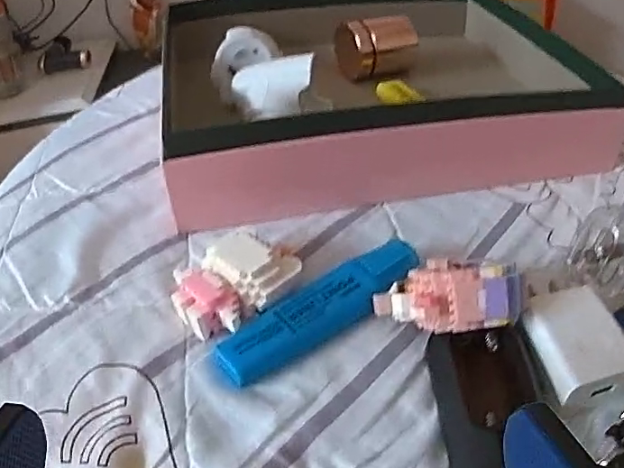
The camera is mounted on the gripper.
1. Viewed upside down, would the blue highlighter at 330,303 look lower in the photo than the rose-gold can at 375,47?
[A] yes
[B] no
[B] no
2. Using the usual image convention with the origin at the top-left corner, which has a smaller row index: the blue highlighter at 330,303 or the rose-gold can at 375,47?
[A] the blue highlighter
[B] the rose-gold can
[B] the rose-gold can
